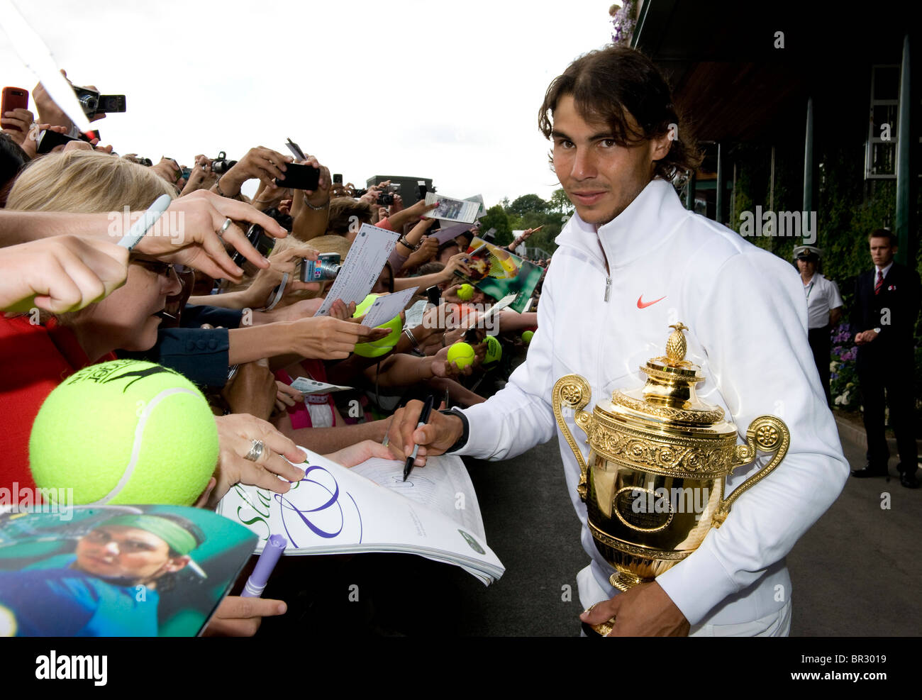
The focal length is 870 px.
Prompt: What size is the gold trophy @ (657,464) along its longest edge? A rough figure will do.
Response: It measures roughly 400 millimeters.

Prompt: Order the tennis ball @ (125,435) and the trophy lid @ (670,393) by distance to the camera: which is closest?
Response: The tennis ball is nearer the lens.

Prompt: the tennis ball @ (125,435) how wide
A rough figure will do.
Response: I'd estimate 175 millimeters.

